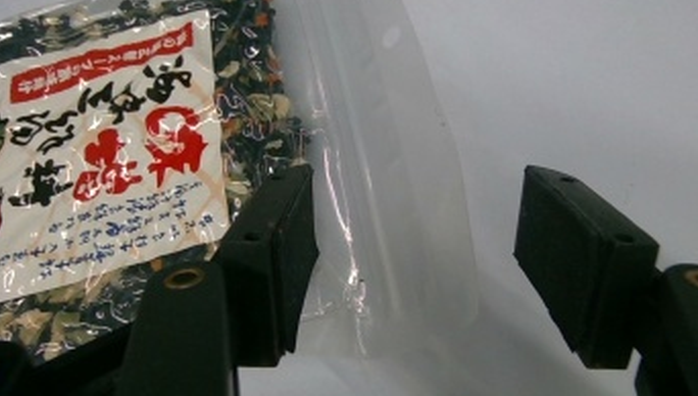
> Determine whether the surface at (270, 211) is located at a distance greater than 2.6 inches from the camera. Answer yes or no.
Yes
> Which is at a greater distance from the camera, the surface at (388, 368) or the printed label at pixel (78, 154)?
The printed label at pixel (78, 154)
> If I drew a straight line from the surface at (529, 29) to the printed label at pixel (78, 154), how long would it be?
6.8 inches
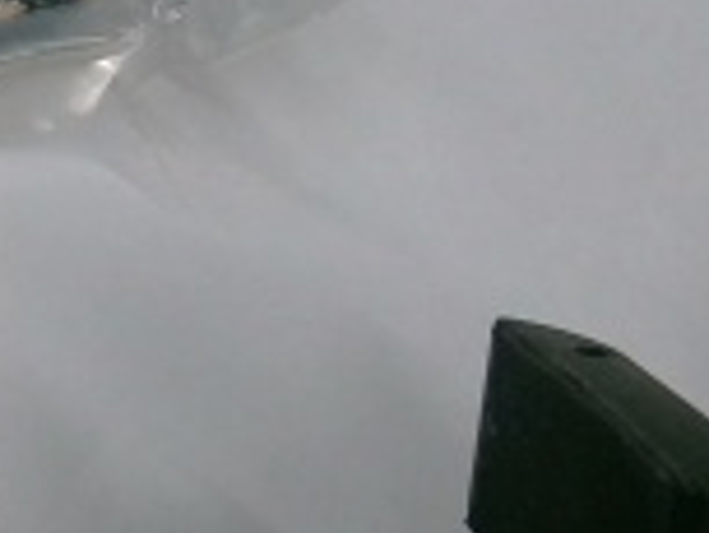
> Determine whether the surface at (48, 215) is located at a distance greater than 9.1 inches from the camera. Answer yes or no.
No
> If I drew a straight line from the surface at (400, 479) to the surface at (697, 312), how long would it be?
2.2 inches
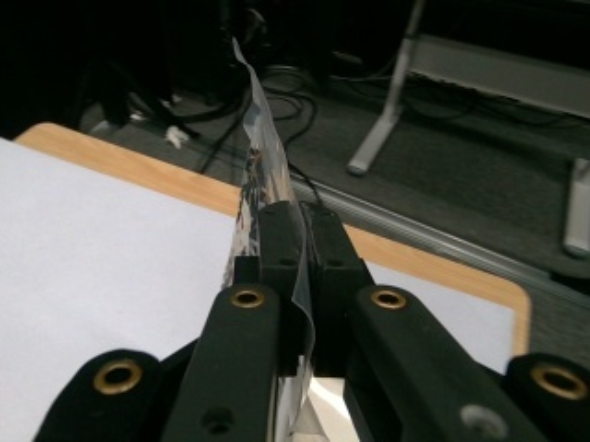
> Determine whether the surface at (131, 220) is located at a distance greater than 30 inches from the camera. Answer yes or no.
No
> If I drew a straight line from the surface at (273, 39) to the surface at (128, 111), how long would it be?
28.8 inches
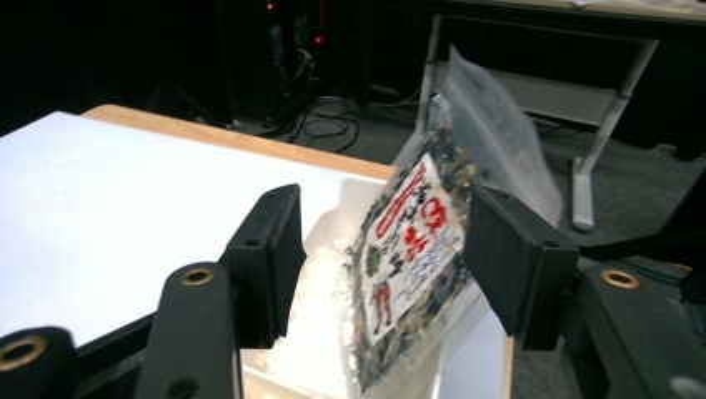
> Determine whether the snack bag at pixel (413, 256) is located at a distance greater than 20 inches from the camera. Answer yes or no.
No
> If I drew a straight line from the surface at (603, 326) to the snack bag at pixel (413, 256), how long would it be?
7.7 inches
